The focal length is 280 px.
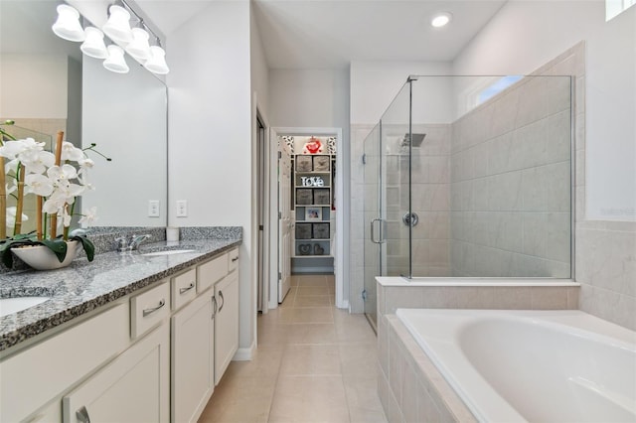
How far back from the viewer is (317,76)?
3.22 metres

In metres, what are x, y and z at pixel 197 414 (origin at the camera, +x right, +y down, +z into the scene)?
(-0.57, 0.95, 1.32)

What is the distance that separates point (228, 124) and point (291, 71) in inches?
59.5

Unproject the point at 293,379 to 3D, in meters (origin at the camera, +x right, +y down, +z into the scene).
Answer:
(-0.16, 1.09, 1.83)

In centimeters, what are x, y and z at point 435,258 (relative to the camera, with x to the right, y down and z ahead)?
(100, 40, 238)

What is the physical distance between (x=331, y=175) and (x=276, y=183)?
1.83 metres

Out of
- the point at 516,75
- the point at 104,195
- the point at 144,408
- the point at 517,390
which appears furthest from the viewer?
the point at 516,75

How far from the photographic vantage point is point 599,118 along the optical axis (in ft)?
4.57

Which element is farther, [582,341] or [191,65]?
[191,65]

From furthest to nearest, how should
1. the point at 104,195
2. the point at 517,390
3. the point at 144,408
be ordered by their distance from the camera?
the point at 104,195, the point at 517,390, the point at 144,408

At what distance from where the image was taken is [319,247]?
487cm

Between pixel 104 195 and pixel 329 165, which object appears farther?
pixel 329 165

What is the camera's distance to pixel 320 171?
4.79 m

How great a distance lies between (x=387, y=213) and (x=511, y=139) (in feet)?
3.59

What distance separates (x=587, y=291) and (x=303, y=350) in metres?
1.82

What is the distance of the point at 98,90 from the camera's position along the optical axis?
1556mm

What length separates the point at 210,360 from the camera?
1.50 meters

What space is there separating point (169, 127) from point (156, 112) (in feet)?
0.41

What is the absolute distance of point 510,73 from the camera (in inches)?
83.9

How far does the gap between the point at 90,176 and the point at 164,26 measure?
4.22 ft

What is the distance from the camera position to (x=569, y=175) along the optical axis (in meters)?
1.56

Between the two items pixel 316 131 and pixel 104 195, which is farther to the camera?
pixel 316 131

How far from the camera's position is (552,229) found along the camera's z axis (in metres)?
1.67
